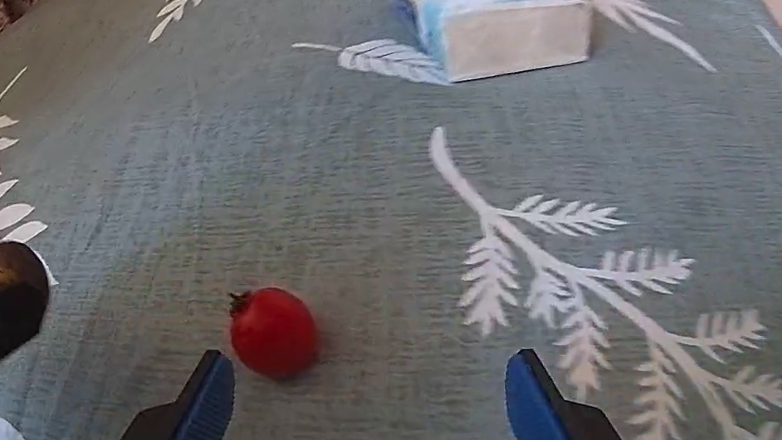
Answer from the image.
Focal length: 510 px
Could you tell me whether the small red fruit would fit into a gap 50 mm wide?
A. No B. Yes
=> B. Yes
Which one is more in the foreground, the tissue pack or the small red fruit?
A. the small red fruit B. the tissue pack
=> A. the small red fruit
